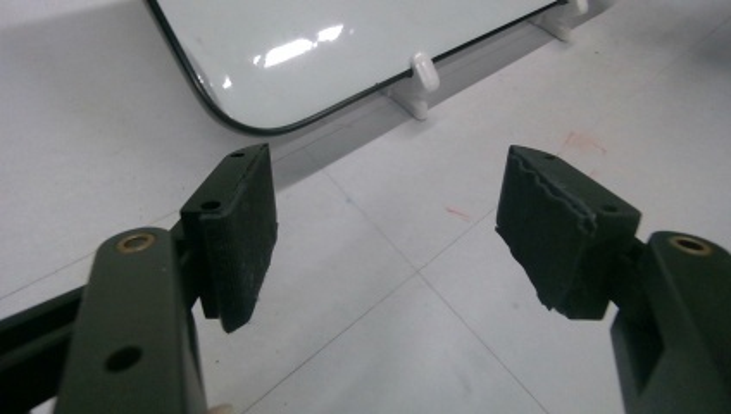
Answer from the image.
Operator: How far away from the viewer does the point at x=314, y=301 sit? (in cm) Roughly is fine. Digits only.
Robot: 16
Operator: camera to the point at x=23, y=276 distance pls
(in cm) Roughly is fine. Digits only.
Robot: 15
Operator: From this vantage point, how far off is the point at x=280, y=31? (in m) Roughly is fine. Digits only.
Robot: 0.17
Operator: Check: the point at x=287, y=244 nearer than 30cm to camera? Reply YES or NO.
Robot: YES
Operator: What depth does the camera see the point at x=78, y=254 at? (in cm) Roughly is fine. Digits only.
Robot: 16
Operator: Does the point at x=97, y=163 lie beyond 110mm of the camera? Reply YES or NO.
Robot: YES
